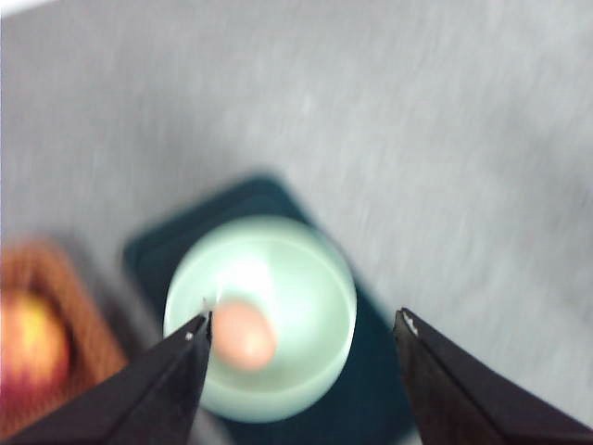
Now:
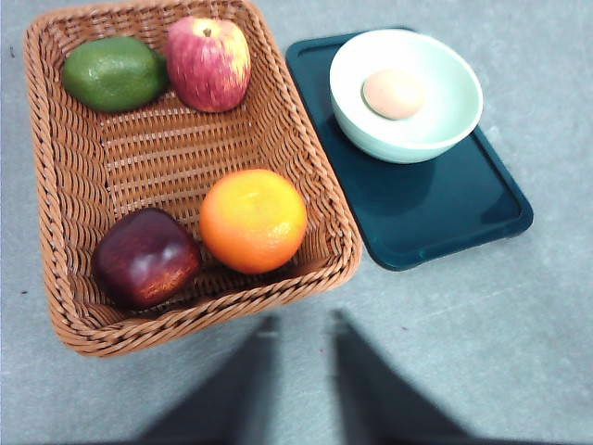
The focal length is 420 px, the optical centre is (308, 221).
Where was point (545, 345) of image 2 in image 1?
out of view
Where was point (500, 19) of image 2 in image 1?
[366, 122]
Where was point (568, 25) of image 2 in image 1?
[442, 103]
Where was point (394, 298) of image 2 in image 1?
out of view
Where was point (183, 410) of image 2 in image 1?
on the gripper
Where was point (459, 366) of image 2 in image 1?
out of view
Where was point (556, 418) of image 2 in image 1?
out of view
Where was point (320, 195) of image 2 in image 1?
out of view
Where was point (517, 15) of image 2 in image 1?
[384, 109]
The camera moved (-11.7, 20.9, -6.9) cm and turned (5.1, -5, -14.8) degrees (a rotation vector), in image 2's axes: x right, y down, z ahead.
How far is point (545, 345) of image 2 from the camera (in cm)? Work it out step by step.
In image 1: out of view, so can't triangulate
Depth by eye ~ 33.9 cm
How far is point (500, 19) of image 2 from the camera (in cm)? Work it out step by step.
In image 1: (366, 122)
Lens distortion: small
With the camera's turn undone = (366, 122) rotated by (-5.1, 5, 14.8) degrees = (421, 182)
Disparity in y = 182 - 19 = 163 px
Pixels from centre = 182 - 221 = -39 px
Depth = (focal length * move down - pixels from centre * move ahead) / disparity = (420 * 20.9 - (-39) * (-6.9)) / 163 = (8778 - 269.1) / 163 = 8508.9 / 163 = 52.2 cm
